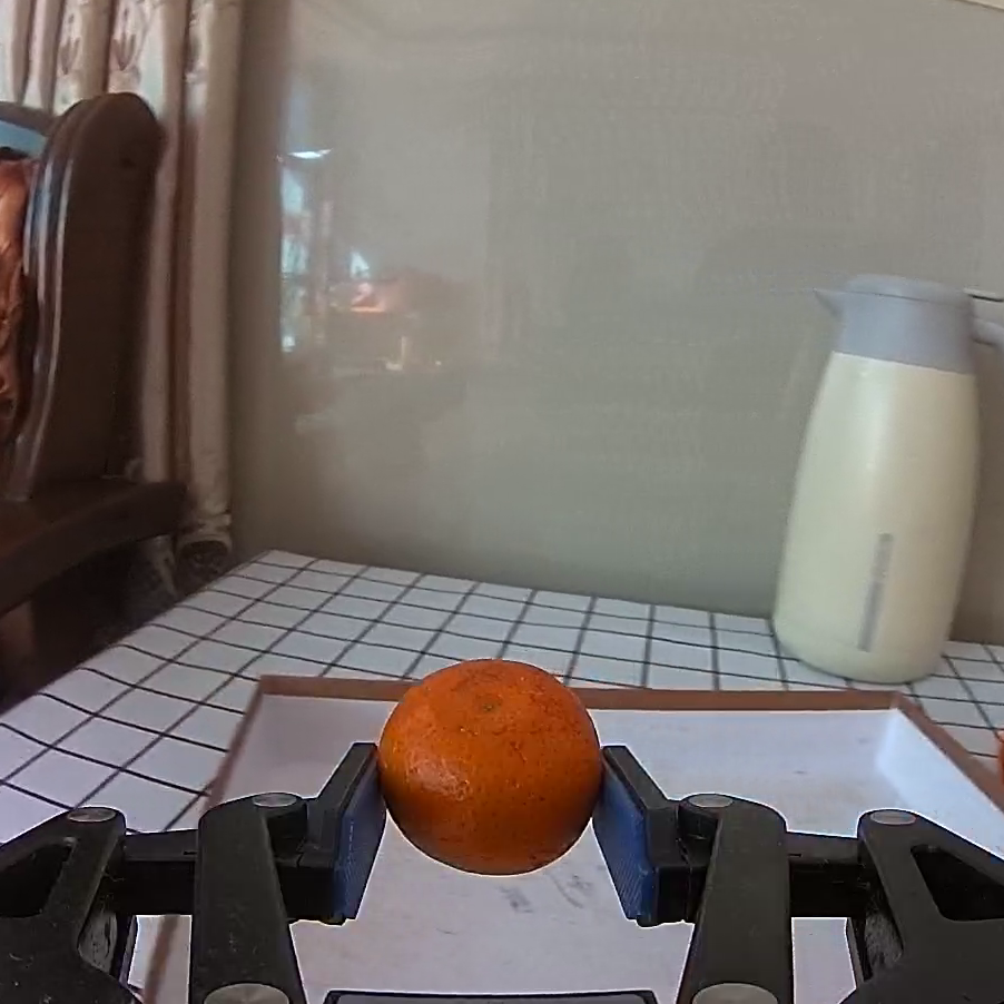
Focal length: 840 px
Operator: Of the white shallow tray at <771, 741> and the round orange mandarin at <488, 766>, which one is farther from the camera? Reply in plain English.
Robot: When the round orange mandarin at <488, 766> and the white shallow tray at <771, 741> are compared by camera distance, the farther is the white shallow tray.
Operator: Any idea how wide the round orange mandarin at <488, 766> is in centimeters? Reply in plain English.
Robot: The breadth of the round orange mandarin at <488, 766> is about 3.6 centimeters.
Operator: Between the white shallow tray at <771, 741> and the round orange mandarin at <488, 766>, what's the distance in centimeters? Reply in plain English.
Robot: The distance of the white shallow tray at <771, 741> from the round orange mandarin at <488, 766> is about 32.7 centimeters.
